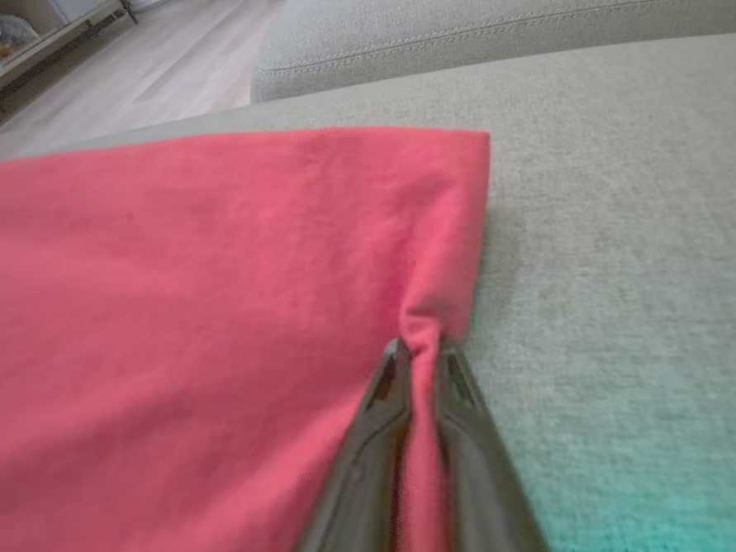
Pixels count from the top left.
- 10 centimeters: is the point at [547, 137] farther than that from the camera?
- Yes.
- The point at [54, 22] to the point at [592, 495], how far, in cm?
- 286.6 centimeters.
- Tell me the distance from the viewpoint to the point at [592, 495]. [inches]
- 2.7 inches.
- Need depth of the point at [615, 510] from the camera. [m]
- 0.065 meters.
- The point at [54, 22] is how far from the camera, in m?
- 2.152 meters.
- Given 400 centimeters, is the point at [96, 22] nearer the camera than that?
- Yes.
